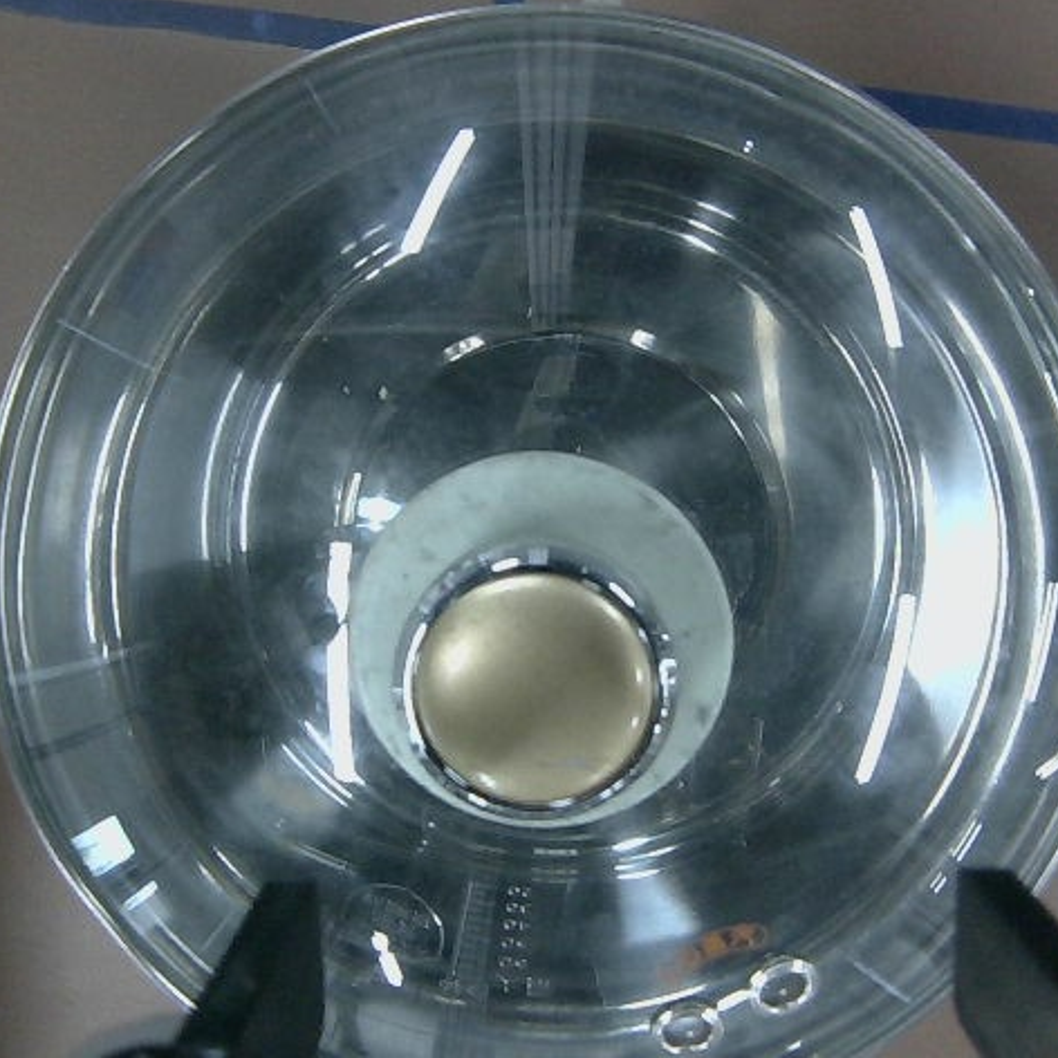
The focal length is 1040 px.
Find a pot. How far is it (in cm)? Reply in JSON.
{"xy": [557, 507], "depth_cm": 18.0}
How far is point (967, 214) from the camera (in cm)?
21.0
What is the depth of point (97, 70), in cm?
33.6
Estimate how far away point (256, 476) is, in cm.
24.9
